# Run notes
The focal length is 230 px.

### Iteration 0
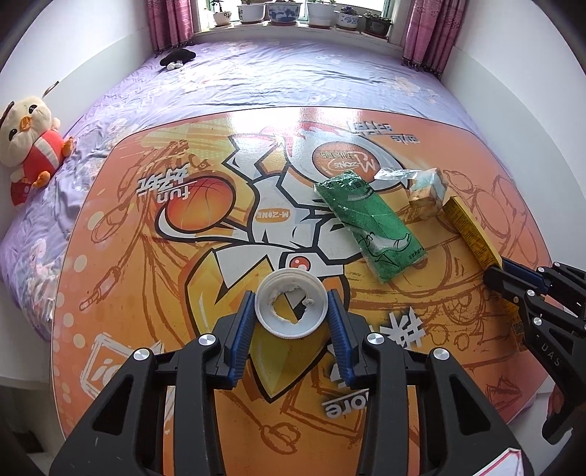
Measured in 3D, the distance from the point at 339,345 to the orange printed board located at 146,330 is 4.6 in.

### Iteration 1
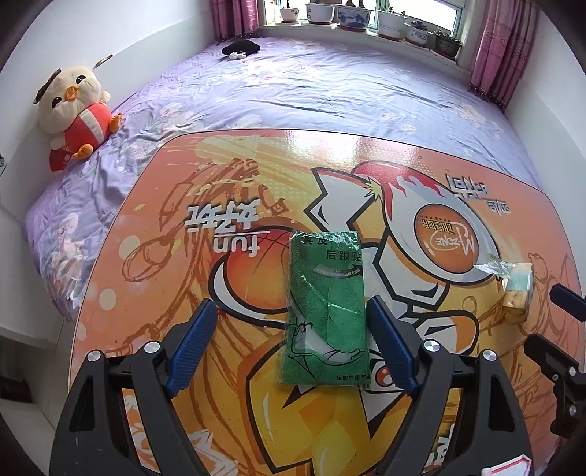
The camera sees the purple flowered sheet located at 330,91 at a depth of 28.6 in.
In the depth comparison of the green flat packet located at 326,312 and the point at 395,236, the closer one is the green flat packet located at 326,312.
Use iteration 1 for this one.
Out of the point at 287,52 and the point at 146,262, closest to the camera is the point at 146,262.
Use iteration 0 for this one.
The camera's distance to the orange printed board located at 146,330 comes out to 4.5 in.
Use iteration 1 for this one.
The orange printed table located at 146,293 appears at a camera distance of 5.0 in.
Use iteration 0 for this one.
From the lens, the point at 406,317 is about 4.9 in away.
